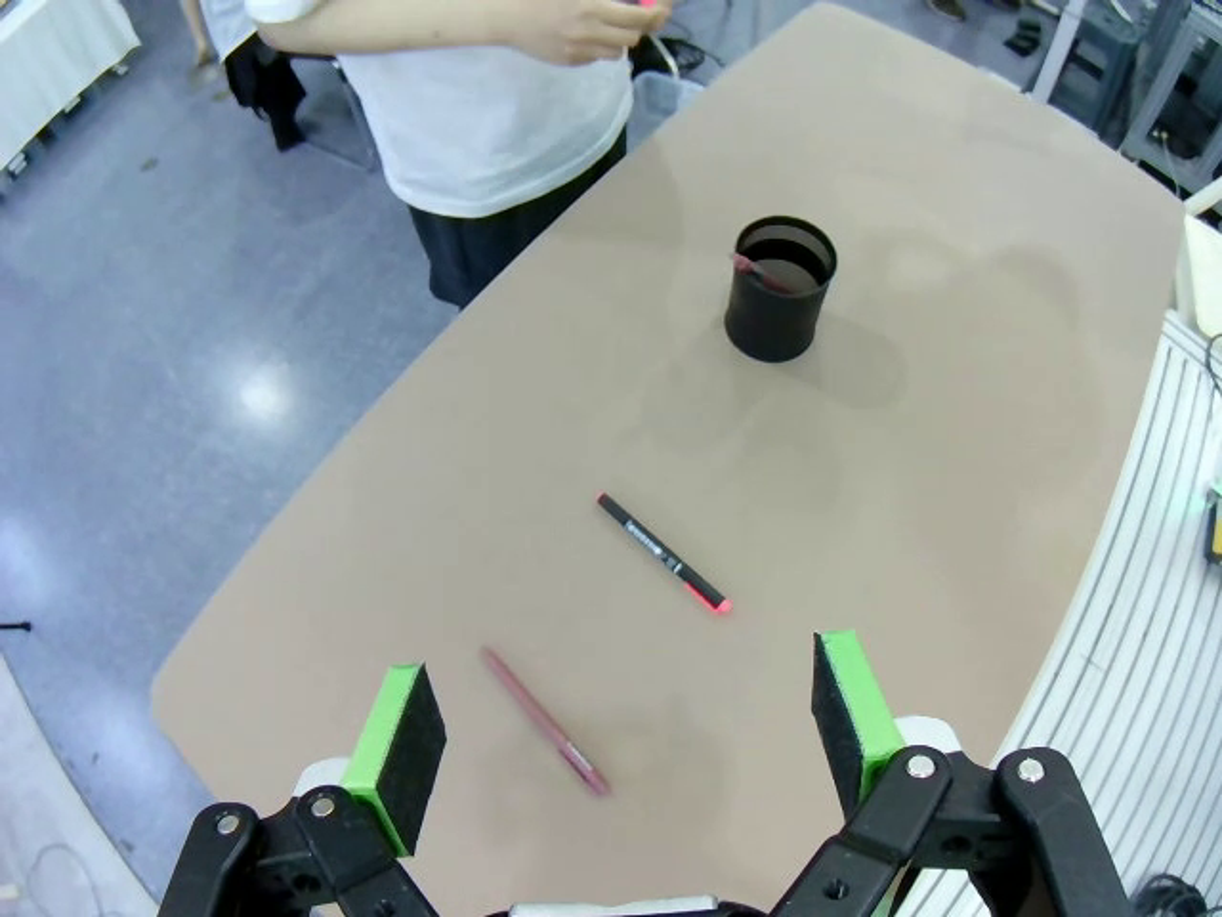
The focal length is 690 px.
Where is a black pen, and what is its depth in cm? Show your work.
Position in the image: (652, 543)
Endpoints: (598, 499), (728, 611)
Span in pixels = √((728 − 598)² + (611 − 499)²) = 172 px
True span ≈ 13.5 cm
Distance = focal length × true span / span in pixels = 690 × 13.5 / 172 = 54.2 cm
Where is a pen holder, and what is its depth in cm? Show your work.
Position in the image: (783, 253)
Endpoints: (732, 282), (824, 296)
Span in pixels = √((824 − 732)² + (296 − 282)²) = 93 px
True span ≈ 7.5 cm
Distance = focal length × true span / span in pixels = 690 × 7.5 / 93 = 55.6 cm
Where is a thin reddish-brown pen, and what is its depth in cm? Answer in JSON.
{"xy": [531, 707], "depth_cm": 49.4}
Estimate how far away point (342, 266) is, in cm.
187.0
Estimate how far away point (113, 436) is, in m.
1.716
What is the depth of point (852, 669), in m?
0.131
